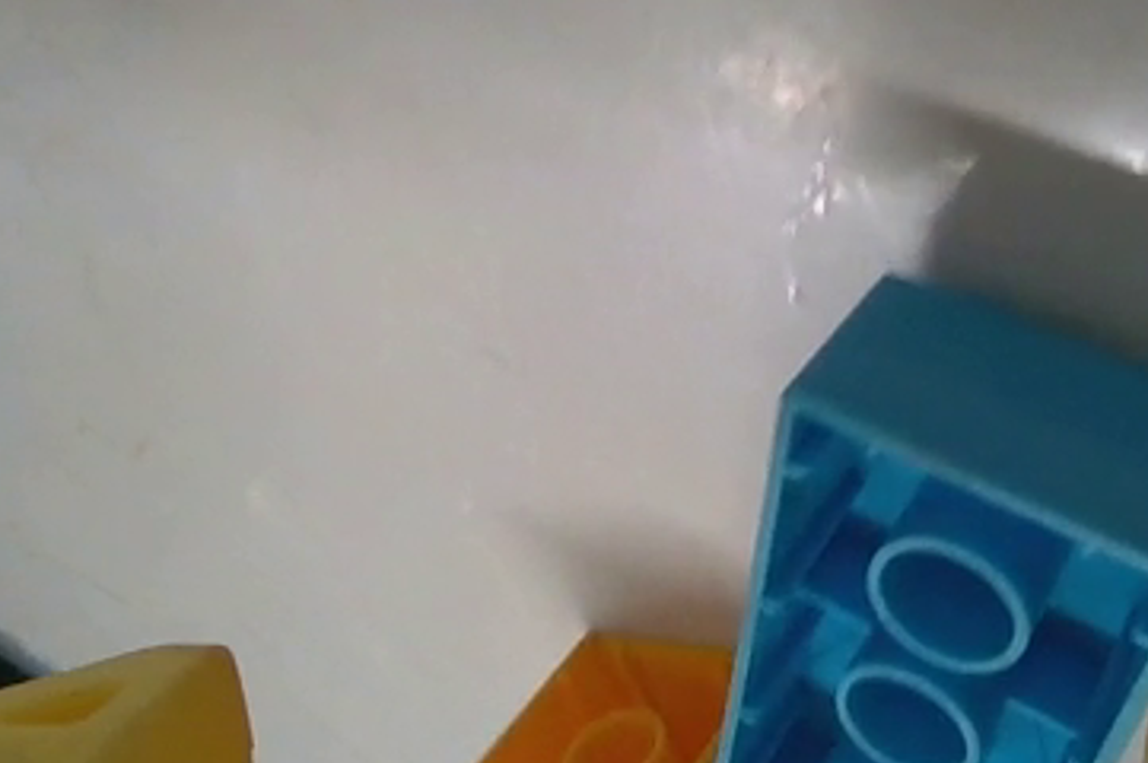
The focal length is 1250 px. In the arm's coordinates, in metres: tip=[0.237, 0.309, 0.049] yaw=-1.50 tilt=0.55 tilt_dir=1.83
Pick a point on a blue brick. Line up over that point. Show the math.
Blue brick: at (1006, 615)
Going straight down, the gripper lands at: (781, 596)
Offset right in the picture ≈ 0.017 m
Offset up in the picture ≈ 0.005 m
Picture right, in the arm's axes = (cos(yaw), sin(yaw)) = (cos(-1.50), sin(-1.50)) = (0.071, -0.997)
Picture up, in the arm's axes = (-sin(yaw), cos(yaw)) = (0.997, 0.071)
Move = offset right × picture right + offset up × picture up = 0.017 × (0.071, -0.997) + 0.005 × (0.997, 0.071) = (0.006, -0.017) m
Target = tip + move = (0.237, 0.309) + (0.006, -0.017) = (0.243, 0.292) m
Length of the move = √(0.006² + (-0.017)²) = 0.018 m
Lined up before moving (within 0.02 m)? 0.018 < 0.02, so yes
